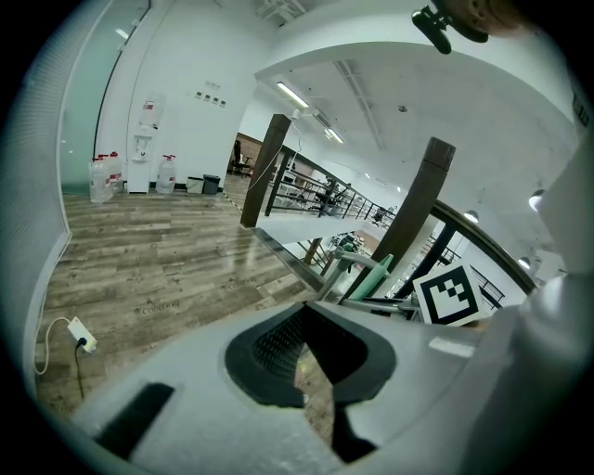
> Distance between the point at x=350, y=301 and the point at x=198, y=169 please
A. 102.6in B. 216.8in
A. 102.6in
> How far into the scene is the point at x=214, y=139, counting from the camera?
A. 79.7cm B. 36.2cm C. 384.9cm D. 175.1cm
D. 175.1cm
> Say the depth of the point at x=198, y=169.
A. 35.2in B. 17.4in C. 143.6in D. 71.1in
D. 71.1in
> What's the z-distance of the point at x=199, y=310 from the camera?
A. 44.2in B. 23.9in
B. 23.9in
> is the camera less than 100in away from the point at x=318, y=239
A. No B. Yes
A. No
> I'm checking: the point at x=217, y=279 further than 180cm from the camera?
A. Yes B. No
B. No
